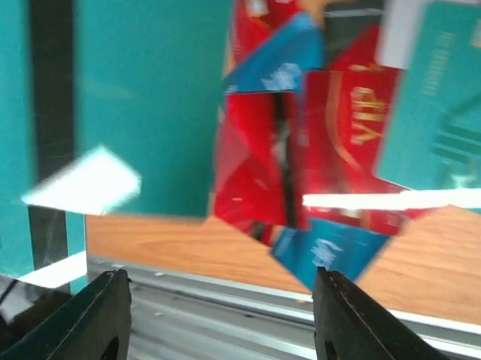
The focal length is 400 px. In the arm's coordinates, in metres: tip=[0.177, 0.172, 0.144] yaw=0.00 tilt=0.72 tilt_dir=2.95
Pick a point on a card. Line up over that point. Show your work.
Card: at (472, 88)
Where the gripper would land: (404, 153)
Gap right in the picture ~ 0.023 m
Gap up in the picture ~ 0.034 m
Picture right, in the arm's axes = (cos(yaw), sin(yaw)) = (cos(0.00), sin(0.00)) = (1.000, 0.000)
Picture up, in the arm's axes = (-sin(yaw), cos(yaw)) = (0.000, 1.000)
Move = gap right * picture right + gap up * picture up = 0.023 * (1.000, 0.000) + 0.034 * (0.000, 1.000) = (0.023, 0.034) m
Goal = tip + move = (0.177, 0.172) + (0.023, 0.034) = (0.200, 0.206) m
Distance to move = sqrt(0.023**2 + 0.034**2) = 0.041 m
Lined up to begin with (within 0.02 m)? 0.041 >= 0.02, so no
